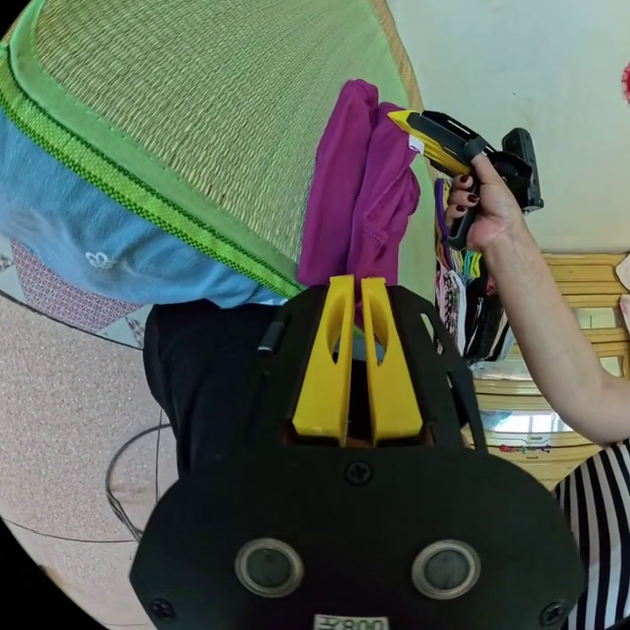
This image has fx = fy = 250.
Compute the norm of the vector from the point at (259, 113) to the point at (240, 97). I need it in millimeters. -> 24 mm.
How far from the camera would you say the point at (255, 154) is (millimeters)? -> 168 mm.
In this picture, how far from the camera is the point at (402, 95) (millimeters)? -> 552 mm.
